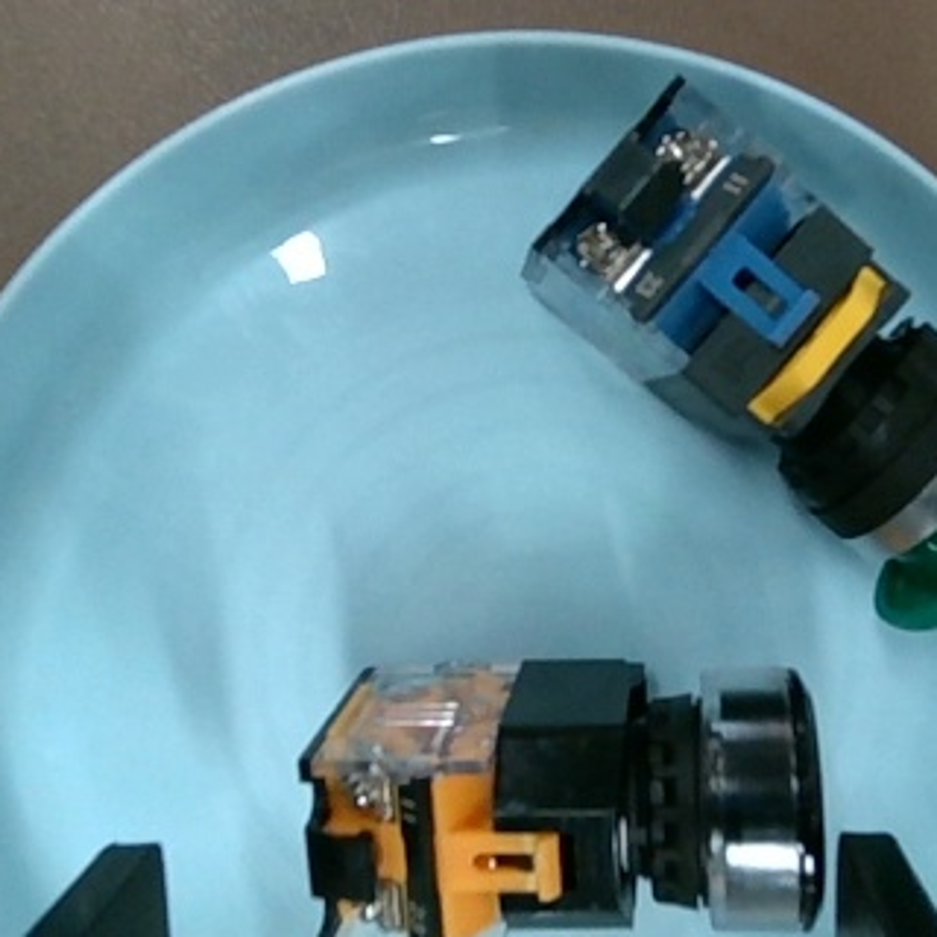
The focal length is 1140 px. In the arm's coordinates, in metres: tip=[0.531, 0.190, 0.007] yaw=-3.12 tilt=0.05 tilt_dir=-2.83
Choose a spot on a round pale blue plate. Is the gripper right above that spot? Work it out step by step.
Round pale blue plate: pixel (106, 455)
Spot straight below the gripper: (508, 863)
Gap right in the picture ≈ -0.061 m
Gap up in the picture ≈ 0.059 m
Picture right, in the arm's axes = (cos(yaw), sin(yaw)) = (cos(-3.12), sin(-3.12)) = (-1.000, -0.022)
Picture up, in the arm's axes = (-sin(yaw), cos(yaw)) = (0.022, -1.000)
Move = gap right * picture right + gap up * picture up = -0.061 * (-1.000, -0.022) + 0.059 * (0.022, -1.000) = (0.062, -0.058) m
New position = tip + move = (0.531, 0.190) + (0.062, -0.058) = (0.593, 0.132) m
Distance to move = sqrt(0.062^2 + (-0.058)^2) = 0.085 m
Lined up (within 0.02 m)? 0.085 >= 0.02, so no
